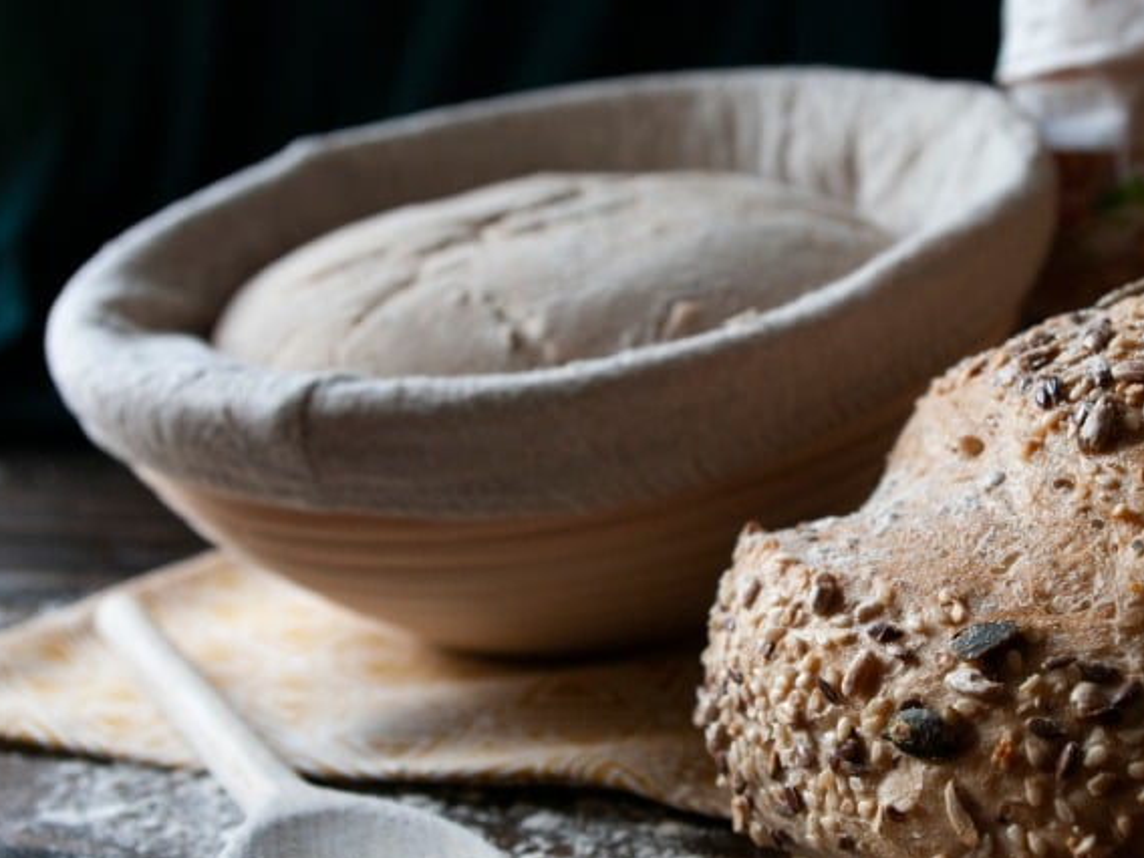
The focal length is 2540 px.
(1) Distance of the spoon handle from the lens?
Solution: 21.9 inches
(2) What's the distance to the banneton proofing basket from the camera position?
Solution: 20.6 inches
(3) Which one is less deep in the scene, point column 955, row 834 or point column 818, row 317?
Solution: Point column 955, row 834
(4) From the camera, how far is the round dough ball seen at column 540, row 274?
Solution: 22.5 inches
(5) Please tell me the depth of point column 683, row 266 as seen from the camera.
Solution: 22.5 inches
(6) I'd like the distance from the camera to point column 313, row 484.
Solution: 20.9 inches
